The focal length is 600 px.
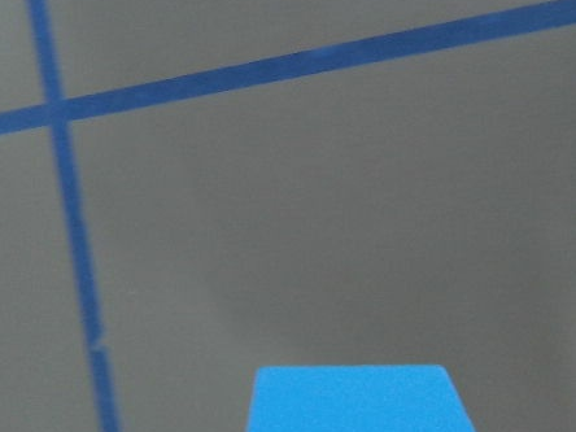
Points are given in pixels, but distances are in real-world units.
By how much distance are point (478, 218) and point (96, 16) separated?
18.3cm

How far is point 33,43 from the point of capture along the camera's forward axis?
26.9 cm

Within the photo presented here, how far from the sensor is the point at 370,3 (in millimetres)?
230

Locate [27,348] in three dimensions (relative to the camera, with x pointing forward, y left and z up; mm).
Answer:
(280, 118, -60)

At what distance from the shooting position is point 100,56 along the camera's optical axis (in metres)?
0.261

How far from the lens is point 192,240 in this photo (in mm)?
256

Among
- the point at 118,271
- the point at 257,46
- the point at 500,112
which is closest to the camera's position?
the point at 500,112

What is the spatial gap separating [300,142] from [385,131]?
0.035 m

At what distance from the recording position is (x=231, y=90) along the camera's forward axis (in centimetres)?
24.7

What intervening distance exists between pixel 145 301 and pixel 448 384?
159mm

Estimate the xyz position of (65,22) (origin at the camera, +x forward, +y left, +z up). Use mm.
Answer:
(264, 99, 86)

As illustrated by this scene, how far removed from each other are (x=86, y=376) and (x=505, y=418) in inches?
6.96

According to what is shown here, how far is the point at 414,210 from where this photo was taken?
9.11 inches

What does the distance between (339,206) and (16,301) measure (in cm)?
15.6

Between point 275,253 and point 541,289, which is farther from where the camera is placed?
point 275,253

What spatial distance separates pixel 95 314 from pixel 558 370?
0.191 meters

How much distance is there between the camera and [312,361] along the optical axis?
0.246 metres

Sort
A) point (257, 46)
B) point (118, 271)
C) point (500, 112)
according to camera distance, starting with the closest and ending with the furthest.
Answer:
point (500, 112)
point (257, 46)
point (118, 271)

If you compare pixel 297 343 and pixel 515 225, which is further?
pixel 297 343

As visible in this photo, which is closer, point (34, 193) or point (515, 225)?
point (515, 225)

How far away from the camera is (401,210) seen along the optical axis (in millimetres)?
233

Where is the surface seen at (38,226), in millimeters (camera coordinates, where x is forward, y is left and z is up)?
(274, 113, -4)

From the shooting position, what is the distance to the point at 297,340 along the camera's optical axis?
0.247 meters
